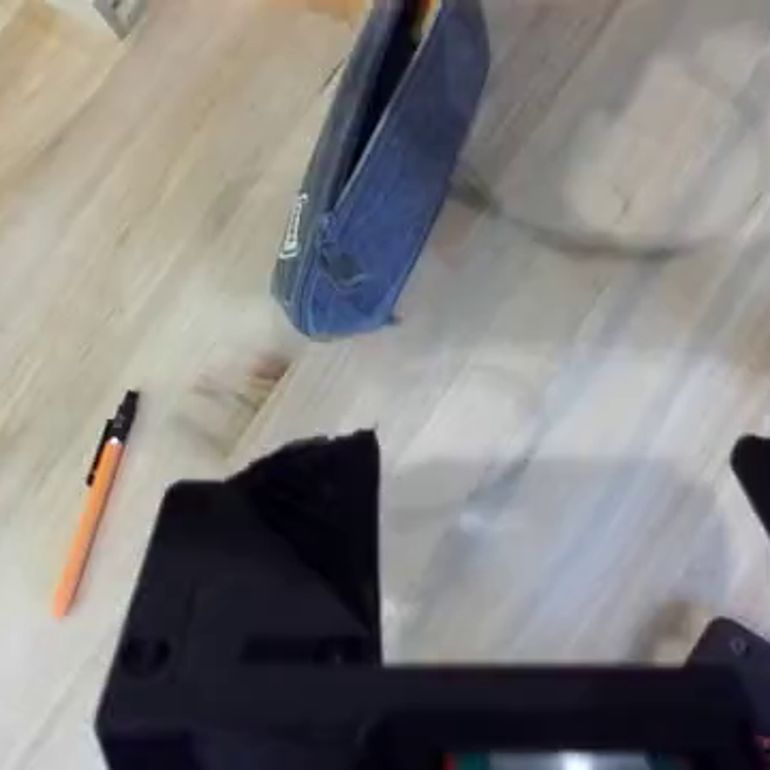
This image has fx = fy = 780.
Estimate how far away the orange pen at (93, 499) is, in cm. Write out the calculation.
Actual size ≈ 14.3 cm
Opposite edges: (55, 614), (129, 393)
Size in the image = √((129 − 55)² + (614 − 393)²) = 233 px
Depth = focal length × actual size ÷ size in the image = 780 × 14.3 ÷ 233 = 47.9 cm
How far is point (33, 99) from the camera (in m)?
0.54
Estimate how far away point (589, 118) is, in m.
0.49
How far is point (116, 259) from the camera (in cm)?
51.6
